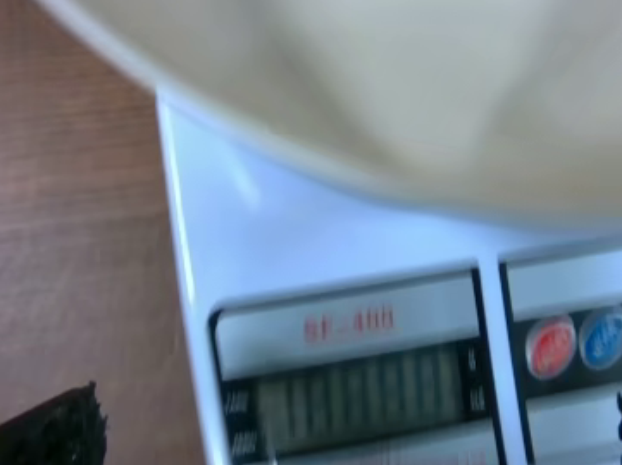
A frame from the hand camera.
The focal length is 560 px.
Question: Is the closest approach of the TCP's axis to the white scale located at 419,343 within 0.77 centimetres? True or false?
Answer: false

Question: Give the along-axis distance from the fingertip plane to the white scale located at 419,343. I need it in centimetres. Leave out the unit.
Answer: 4.1

